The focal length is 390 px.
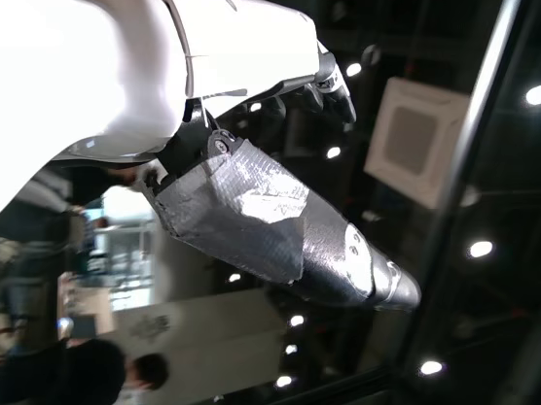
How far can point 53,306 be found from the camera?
259.7 centimetres

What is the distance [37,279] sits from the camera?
2506mm

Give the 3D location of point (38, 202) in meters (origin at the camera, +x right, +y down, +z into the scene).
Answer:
(-0.776, 0.000, 1.289)

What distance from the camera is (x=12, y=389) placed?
6.303ft

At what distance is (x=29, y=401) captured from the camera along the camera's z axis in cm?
185.6

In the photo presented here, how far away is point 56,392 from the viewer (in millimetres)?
1904

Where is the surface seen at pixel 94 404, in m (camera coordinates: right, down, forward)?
(-0.897, 1.034, 1.988)

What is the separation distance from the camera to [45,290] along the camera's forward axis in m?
2.567

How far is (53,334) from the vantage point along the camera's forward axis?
8.434 feet

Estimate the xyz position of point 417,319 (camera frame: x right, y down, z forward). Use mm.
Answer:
(296, 235, 778)

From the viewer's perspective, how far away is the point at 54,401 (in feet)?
6.250

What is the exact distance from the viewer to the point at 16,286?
241.0 cm
